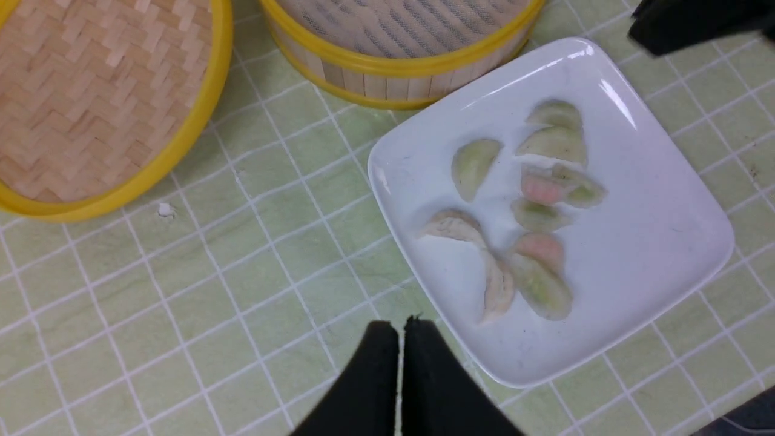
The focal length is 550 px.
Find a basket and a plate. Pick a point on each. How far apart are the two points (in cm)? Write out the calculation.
Basket: at (348, 37), depth ≈ 46.6 cm
Plate: at (649, 243), depth ≈ 44.9 cm
Difference in the image plane ≈ 30.3 cm
Depth difference = 46.6 - 44.9 = 1.7 cm
Straight-line distance = √(difference in the image plane² + depth difference²) = √(30.3² + 1.7²) = 30.3 cm
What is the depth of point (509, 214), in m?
0.45
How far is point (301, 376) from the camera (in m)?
0.43
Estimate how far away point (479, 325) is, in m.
0.43
